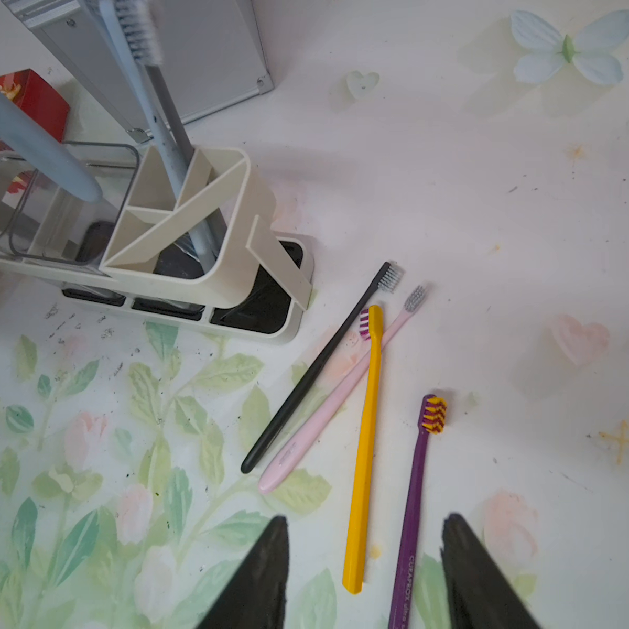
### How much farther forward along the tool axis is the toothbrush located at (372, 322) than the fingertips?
18 centimeters

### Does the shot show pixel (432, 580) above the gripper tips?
no

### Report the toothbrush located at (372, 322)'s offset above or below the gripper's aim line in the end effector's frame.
down: 3 centimeters

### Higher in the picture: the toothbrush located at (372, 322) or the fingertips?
the toothbrush located at (372, 322)

